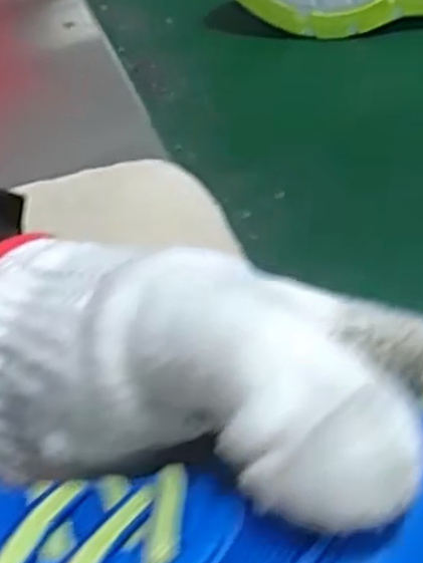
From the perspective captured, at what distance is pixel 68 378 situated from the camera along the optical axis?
17.0 centimetres

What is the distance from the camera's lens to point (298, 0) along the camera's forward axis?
41.9cm

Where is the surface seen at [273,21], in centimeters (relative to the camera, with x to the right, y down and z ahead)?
(3.4, -14.0, 42.6)

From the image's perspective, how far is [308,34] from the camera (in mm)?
428

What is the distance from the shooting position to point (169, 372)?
0.505 ft

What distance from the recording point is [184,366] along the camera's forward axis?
0.151 m

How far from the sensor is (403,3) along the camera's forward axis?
415mm

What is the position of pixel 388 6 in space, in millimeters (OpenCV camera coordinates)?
(94, -147, 416)

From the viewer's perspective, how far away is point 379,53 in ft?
1.425

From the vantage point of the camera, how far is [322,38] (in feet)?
1.410

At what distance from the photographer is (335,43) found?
431 mm

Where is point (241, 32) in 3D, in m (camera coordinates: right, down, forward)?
(0.017, -0.137, 0.435)
